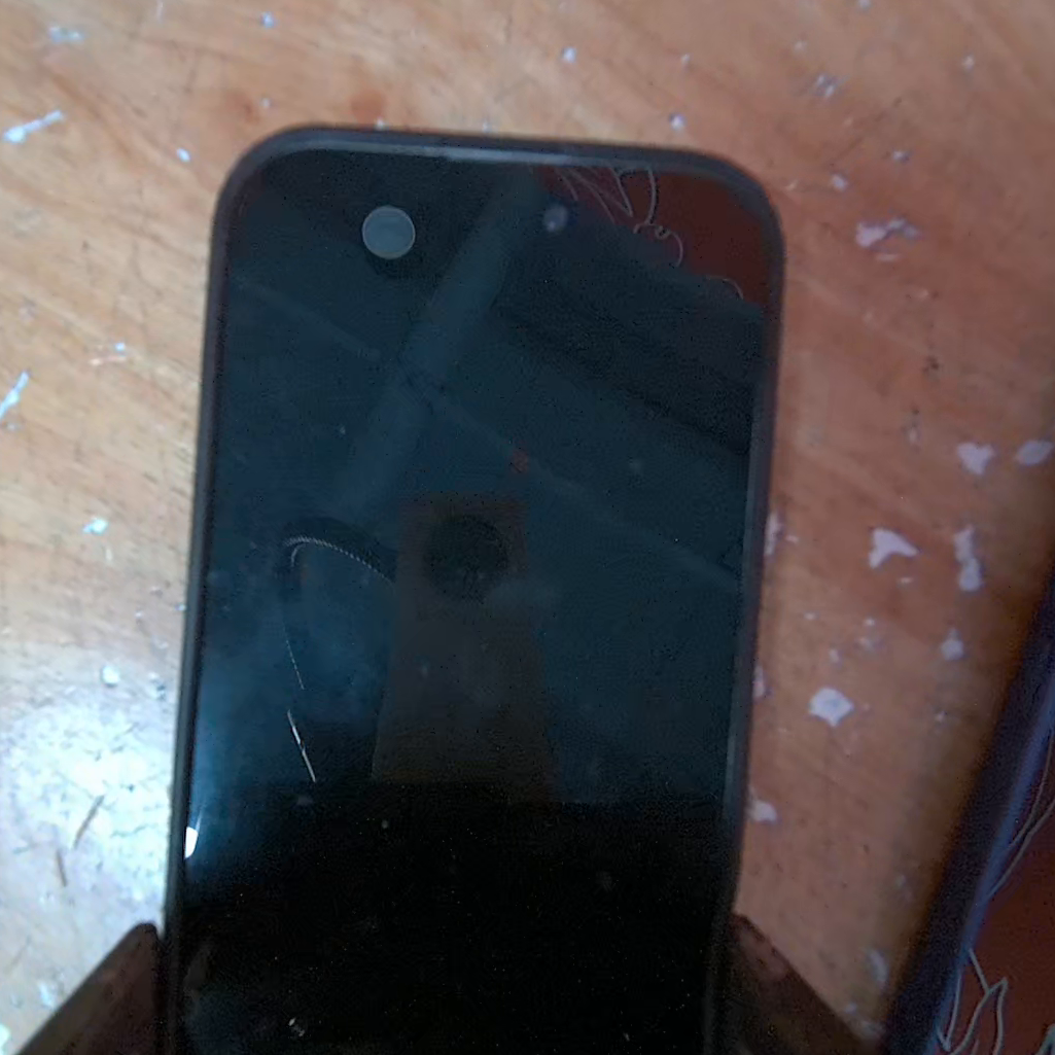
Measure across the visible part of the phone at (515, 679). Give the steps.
Actual size ~ 7.4 cm
Opposite edges: (186, 657), (749, 695)
Apparent size = sqrt((749 - 186)**2 + (695 - 657)**2) = 564 px
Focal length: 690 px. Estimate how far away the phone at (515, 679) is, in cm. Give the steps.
Depth = focal length * actual size / apparent size = 690 * 7.4 / 564 = 9.1 cm
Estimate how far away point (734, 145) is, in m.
0.100
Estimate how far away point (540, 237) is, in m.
0.090
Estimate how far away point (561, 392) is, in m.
0.090
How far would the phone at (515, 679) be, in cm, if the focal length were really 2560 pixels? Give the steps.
Depth = focal length * actual size / apparent size = 2560 * 7.4 / 564 = 33.6 cm
